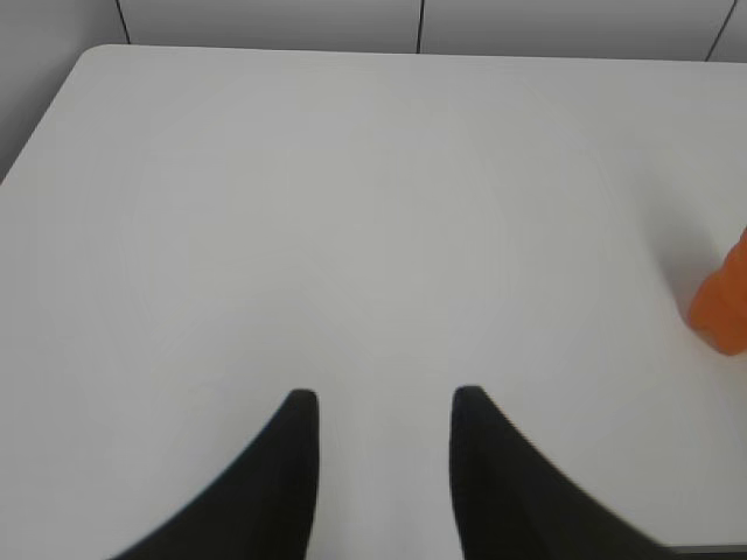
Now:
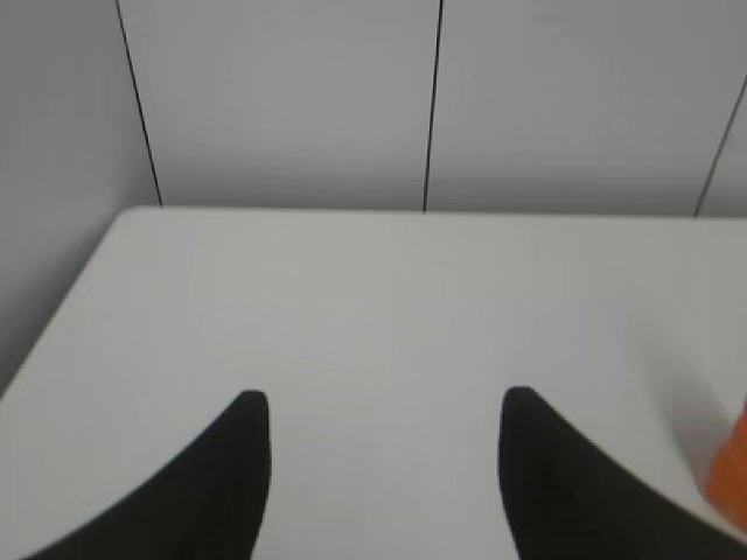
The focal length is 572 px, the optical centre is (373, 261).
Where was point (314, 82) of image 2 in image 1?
out of view
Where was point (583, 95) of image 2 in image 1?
out of view
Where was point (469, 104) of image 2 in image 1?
out of view
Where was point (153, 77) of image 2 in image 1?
out of view
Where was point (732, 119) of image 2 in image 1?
out of view
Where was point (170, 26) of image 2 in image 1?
out of view
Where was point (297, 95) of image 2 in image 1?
out of view
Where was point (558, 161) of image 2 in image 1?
out of view
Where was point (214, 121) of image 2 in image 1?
out of view
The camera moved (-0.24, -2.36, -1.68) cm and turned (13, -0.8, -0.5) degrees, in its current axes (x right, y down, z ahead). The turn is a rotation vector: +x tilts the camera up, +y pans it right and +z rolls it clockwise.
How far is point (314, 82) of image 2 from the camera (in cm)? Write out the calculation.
In image 1: out of view, so can't triangulate
Depth by eye ≈ 66.4 cm
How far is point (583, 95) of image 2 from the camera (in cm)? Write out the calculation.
In image 1: out of view, so can't triangulate
Depth by eye ≈ 67.4 cm
